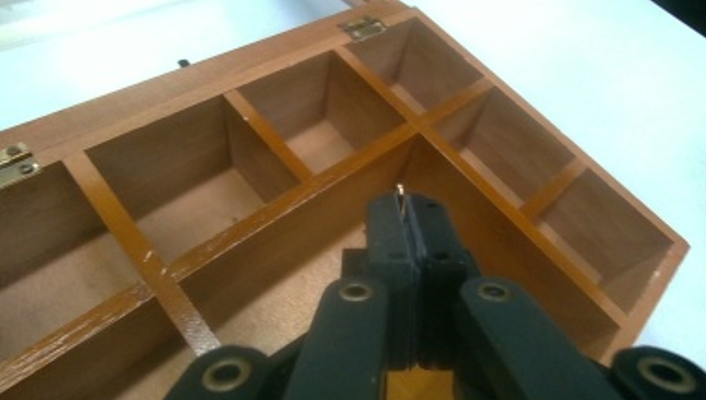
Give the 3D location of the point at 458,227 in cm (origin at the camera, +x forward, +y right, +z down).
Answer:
(20.2, 5.3, 1.4)

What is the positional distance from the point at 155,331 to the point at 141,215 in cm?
6.5

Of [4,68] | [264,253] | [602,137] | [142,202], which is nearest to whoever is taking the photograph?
[264,253]

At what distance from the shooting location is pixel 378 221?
9.3cm

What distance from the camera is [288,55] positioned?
19.7 centimetres

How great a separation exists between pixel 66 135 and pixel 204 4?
16.8 cm

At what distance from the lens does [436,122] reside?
7.62 inches

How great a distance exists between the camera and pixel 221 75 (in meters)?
0.182

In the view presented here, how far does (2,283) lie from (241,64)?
0.133 meters

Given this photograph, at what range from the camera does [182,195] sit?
0.201 metres

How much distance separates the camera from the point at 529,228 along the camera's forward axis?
173 millimetres

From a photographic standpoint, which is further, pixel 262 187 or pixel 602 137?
pixel 602 137

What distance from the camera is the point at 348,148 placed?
0.772 feet

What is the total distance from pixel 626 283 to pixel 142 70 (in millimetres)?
286

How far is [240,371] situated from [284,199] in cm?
10.1

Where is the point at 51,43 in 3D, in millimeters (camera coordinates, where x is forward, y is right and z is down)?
(237, -176, -91)

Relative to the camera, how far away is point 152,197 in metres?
0.191

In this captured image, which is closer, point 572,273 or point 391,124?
point 572,273

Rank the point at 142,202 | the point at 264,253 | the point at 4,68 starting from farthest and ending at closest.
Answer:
the point at 4,68 → the point at 142,202 → the point at 264,253

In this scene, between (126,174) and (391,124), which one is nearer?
(126,174)

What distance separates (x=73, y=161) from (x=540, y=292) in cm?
19.7

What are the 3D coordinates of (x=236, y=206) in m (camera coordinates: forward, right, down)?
(0.204, -0.058, 0.003)

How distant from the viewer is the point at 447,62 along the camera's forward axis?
0.766 ft
